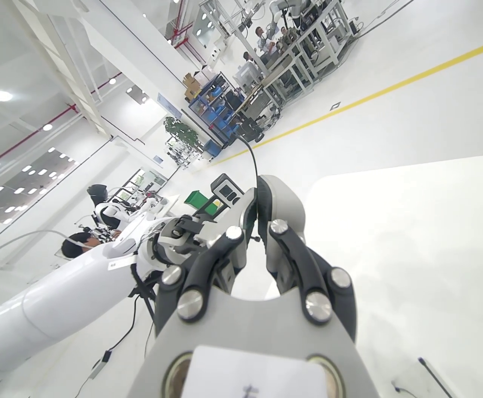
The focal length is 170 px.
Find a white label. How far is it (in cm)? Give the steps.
Location: (219, 372)
Edge pixels: (188, 371), (323, 371)
Size in pixels = 323 - 188 = 135 px
Physical size ≈ 3.5 cm
Distance = focal length * physical size / size in pixels = 170 * 3.5 / 135 = 4.4 cm
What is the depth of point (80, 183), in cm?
539.5
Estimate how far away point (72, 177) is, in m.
5.307
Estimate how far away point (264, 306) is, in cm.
5.8
